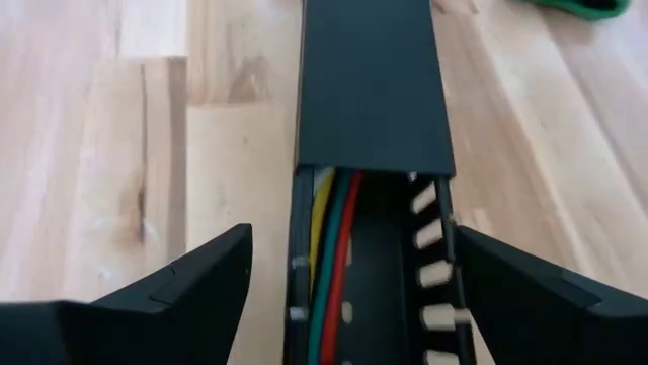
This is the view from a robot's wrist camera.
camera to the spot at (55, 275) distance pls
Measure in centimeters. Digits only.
12.0
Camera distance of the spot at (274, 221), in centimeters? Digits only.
13.9
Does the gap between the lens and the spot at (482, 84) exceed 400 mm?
no
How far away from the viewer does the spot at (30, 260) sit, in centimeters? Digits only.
12.1
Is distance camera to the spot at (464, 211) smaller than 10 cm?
no
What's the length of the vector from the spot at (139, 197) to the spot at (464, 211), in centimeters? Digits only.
14.4
